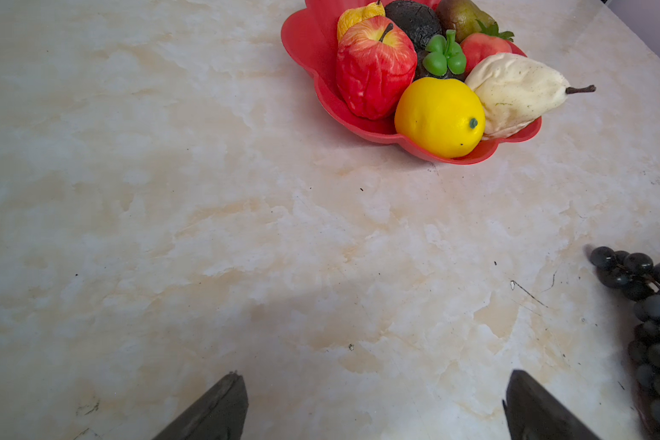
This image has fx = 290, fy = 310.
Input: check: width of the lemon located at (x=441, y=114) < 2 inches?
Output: No
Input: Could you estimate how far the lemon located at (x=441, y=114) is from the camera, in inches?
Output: 8.4
